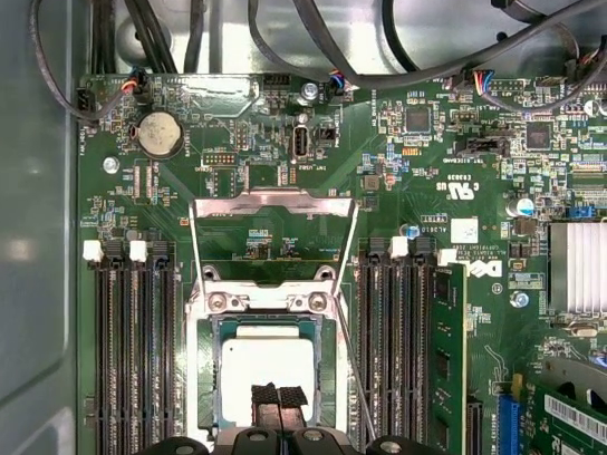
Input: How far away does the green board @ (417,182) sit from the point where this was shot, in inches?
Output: approximately 8.3 inches
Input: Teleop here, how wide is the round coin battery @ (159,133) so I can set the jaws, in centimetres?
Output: approximately 2.3 centimetres
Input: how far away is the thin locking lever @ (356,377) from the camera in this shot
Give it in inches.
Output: approximately 8.1 inches
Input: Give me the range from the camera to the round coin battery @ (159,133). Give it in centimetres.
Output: approximately 20.5 centimetres
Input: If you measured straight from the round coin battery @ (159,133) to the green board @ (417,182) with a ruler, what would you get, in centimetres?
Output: approximately 12.5 centimetres
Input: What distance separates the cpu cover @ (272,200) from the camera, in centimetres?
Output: approximately 20.9 centimetres
